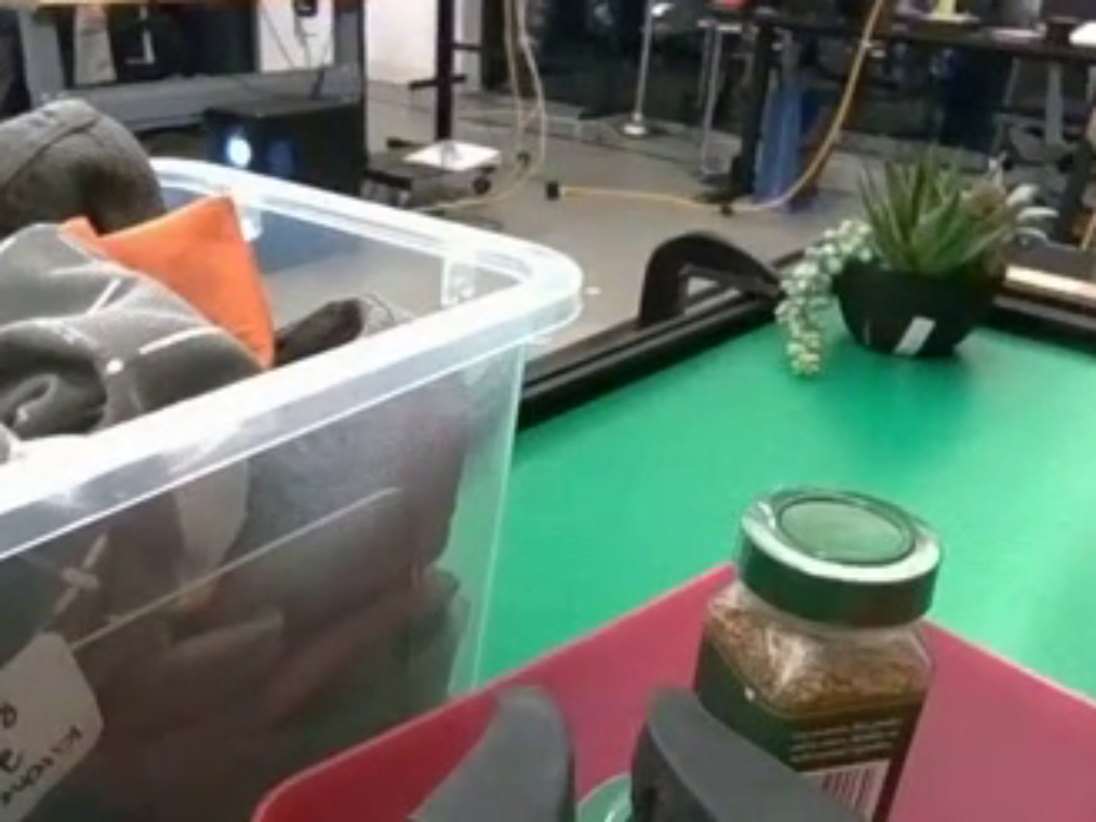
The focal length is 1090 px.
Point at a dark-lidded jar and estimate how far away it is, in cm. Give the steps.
Pixel: (813, 649)
Edge pixels: (711, 610), (931, 678)
Size in the image = √((931 - 711)² + (678 - 610)²) = 230 px
True size ≈ 5.2 cm
Depth = focal length × true size / size in the image = 1090 × 5.2 / 230 = 24.6 cm
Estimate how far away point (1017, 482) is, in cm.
51.2
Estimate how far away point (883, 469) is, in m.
0.52
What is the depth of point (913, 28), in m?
3.48
